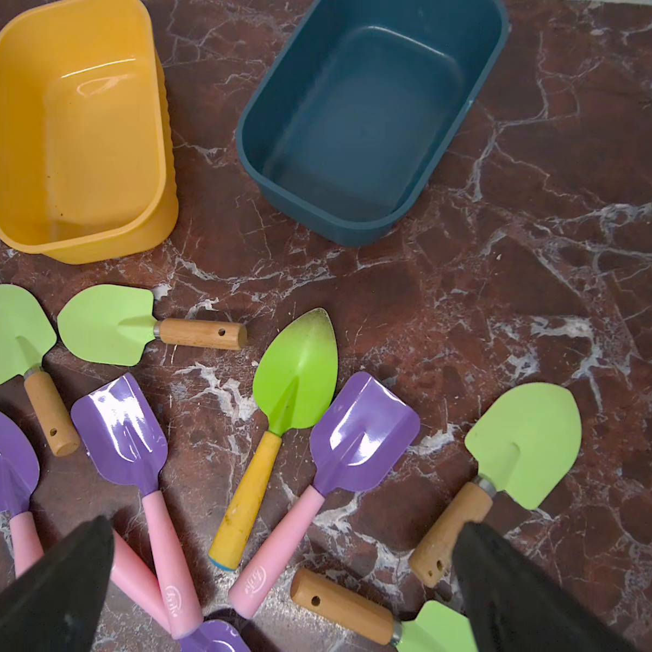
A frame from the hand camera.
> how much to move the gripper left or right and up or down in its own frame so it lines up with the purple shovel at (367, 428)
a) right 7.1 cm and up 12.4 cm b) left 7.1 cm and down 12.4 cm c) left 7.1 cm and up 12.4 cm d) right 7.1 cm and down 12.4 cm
d
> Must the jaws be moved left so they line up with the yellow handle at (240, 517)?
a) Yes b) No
a
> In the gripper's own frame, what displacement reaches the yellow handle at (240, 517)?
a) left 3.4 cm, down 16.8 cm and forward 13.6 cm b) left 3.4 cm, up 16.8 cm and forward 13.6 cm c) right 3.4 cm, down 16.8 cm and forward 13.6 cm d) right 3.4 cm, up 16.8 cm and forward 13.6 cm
a
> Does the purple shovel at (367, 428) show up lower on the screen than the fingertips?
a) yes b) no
b
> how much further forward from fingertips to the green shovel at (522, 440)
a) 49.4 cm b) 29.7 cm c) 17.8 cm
c
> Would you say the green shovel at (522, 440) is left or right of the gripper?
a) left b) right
b
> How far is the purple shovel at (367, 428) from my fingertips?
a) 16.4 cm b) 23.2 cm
b
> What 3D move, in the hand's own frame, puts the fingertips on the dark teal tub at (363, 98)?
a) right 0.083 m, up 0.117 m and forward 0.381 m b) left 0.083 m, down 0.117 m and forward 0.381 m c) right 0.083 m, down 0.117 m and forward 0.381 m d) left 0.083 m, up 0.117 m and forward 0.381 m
a
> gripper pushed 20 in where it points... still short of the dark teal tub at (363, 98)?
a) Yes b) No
b
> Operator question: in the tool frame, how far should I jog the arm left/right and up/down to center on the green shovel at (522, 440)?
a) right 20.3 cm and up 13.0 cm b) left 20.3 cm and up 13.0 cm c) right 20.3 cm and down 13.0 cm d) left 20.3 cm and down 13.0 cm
c
